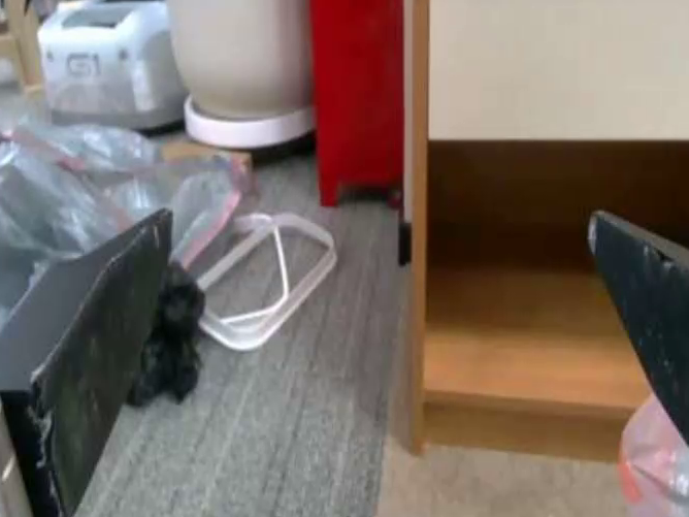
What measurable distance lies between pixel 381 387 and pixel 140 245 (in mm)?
557

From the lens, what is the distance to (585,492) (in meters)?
0.522

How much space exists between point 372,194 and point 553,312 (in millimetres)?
465

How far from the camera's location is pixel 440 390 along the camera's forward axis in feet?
1.753

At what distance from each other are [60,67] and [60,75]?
0.67 inches

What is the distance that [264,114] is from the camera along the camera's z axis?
1.088 meters

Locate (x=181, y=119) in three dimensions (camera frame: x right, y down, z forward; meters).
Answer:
(-0.452, -0.290, 1.369)

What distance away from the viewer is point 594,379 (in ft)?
1.749

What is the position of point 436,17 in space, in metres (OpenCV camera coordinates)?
(0.071, -0.140, 0.382)

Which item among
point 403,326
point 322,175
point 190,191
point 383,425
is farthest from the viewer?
point 322,175

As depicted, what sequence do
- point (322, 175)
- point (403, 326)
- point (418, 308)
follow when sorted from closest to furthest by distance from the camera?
point (418, 308), point (403, 326), point (322, 175)

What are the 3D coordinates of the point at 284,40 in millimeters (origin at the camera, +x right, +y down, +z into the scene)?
(-125, -338, 1022)

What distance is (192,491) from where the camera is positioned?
55.1cm

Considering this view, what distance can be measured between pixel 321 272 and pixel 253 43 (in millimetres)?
417

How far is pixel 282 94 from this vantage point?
1.073 meters

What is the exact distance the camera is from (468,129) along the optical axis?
415mm

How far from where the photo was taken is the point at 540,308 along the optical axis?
2.028ft

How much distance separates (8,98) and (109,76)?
0.793 m

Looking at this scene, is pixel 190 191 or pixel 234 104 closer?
pixel 190 191

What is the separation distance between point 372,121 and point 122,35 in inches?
29.27

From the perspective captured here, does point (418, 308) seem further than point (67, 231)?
No

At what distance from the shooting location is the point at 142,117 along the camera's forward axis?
1312mm

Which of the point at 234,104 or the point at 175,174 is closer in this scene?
the point at 175,174
